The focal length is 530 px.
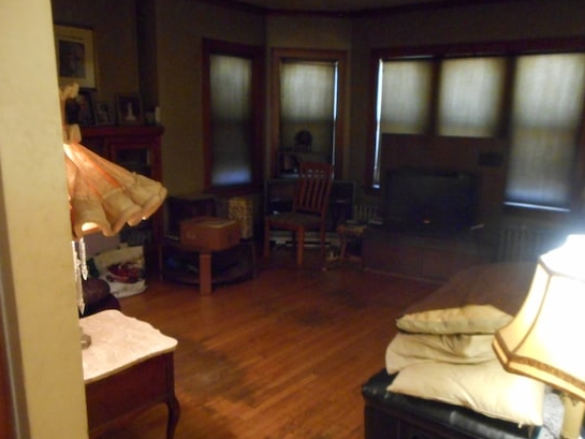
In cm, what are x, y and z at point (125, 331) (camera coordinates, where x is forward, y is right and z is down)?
(232, -72, 48)

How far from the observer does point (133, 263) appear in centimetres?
464

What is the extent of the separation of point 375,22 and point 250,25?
1353 mm

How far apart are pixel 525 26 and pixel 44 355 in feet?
16.3

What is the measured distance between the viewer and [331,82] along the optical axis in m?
6.14

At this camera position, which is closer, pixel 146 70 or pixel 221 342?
pixel 221 342

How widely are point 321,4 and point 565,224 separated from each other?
3252 mm

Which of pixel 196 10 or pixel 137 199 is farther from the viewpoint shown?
pixel 196 10

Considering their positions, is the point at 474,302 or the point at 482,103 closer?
the point at 474,302

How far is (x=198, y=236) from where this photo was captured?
4512 mm

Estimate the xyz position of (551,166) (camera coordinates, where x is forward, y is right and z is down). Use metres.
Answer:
(4.89, 2.42, -0.49)

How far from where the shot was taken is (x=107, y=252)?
4.57 m

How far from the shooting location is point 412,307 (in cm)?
222

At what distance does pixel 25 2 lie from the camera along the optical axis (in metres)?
1.18

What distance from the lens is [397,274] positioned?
5.17 metres

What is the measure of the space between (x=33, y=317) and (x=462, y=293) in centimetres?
171

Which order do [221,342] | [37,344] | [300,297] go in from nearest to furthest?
[37,344] < [221,342] < [300,297]

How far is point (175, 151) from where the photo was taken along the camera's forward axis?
17.3ft

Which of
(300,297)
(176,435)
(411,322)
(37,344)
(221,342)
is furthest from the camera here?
(300,297)

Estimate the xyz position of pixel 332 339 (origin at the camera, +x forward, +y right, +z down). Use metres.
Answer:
(3.73, 0.28, 0.85)

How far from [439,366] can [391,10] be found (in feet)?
15.2

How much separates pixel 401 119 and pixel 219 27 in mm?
2144

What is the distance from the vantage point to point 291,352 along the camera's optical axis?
11.6ft
